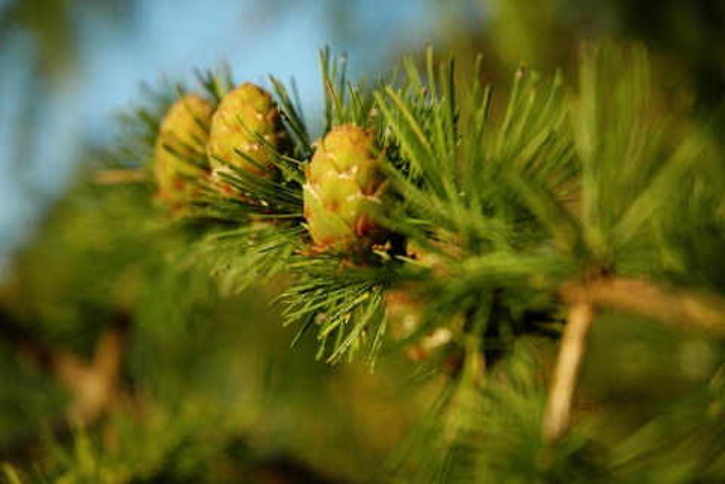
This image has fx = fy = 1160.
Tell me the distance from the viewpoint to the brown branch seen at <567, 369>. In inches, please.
about 8.9 inches
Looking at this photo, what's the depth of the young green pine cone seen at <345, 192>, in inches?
about 9.8 inches
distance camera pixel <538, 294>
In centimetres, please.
about 24.3 centimetres
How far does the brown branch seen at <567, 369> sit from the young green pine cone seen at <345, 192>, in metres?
about 0.061 metres
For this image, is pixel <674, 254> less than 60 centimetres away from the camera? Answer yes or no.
yes
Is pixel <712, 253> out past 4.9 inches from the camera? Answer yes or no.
yes
